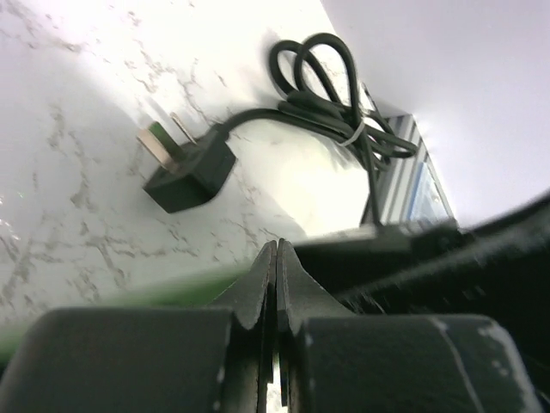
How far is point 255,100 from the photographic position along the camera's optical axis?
0.215 metres

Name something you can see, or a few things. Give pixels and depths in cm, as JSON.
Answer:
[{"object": "green strip", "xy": [121, 292], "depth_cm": 15.1}]

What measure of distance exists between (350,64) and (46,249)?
7.83 inches

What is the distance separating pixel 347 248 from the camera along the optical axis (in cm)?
13.1

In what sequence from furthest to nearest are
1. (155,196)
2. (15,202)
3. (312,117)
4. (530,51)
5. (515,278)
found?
1. (530,51)
2. (312,117)
3. (155,196)
4. (15,202)
5. (515,278)

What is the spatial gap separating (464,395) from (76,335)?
0.036 m

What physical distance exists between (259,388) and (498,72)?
1.305ft

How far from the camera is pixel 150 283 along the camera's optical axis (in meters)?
0.162

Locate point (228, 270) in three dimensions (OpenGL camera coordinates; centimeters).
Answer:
(-3.1, -3.7, -19.9)

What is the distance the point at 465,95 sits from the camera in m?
0.377

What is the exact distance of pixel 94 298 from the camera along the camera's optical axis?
14.3 cm

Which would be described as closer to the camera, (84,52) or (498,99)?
(84,52)

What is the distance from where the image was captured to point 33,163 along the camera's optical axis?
0.412 ft

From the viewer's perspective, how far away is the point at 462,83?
1.199 feet

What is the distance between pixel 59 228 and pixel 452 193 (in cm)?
54.5

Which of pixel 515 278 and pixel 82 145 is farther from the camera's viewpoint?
pixel 82 145

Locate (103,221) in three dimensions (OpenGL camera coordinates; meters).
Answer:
(-0.077, -0.006, -0.145)

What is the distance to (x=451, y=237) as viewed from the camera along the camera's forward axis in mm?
126
